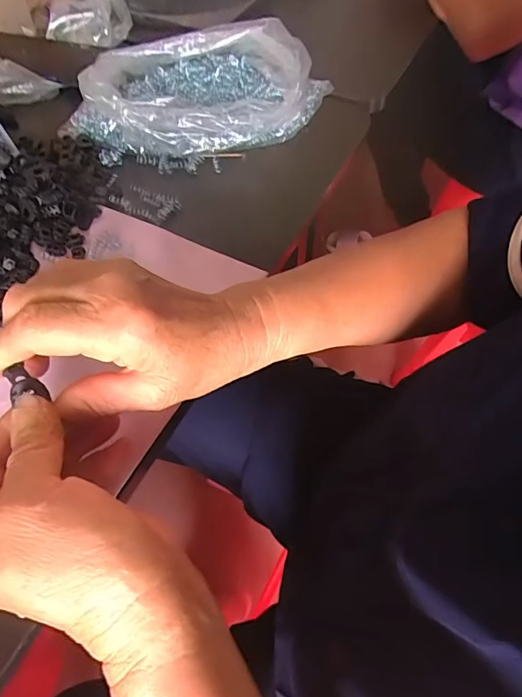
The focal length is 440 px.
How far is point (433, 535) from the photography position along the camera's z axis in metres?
0.200

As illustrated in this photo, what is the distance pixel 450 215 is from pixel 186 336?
23.1 centimetres

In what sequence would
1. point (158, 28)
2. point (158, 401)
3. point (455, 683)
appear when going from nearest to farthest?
1. point (455, 683)
2. point (158, 401)
3. point (158, 28)

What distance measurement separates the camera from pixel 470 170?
802mm

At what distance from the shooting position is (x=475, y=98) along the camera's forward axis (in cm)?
66.4

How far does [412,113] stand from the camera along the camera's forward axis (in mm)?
630

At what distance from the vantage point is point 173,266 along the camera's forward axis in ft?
1.167

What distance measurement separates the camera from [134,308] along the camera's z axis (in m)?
0.199

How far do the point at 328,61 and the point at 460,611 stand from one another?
0.927 meters

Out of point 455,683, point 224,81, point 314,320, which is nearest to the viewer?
point 455,683

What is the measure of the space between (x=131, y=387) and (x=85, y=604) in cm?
9.3

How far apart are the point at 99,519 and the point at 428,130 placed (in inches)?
28.25

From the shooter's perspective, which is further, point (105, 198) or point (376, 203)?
point (376, 203)

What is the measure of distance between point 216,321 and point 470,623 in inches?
6.64

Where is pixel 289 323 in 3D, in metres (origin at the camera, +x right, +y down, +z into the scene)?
(0.017, -0.015, 0.263)

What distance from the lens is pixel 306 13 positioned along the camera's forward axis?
0.683m

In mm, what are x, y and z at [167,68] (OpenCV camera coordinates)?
(-98, -293, 464)

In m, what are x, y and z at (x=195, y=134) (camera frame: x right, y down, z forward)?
(-0.060, -0.193, 0.402)

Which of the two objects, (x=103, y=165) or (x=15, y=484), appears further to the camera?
(x=103, y=165)

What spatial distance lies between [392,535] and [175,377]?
5.43 inches

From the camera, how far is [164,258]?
356 mm

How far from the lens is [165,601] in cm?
17.4
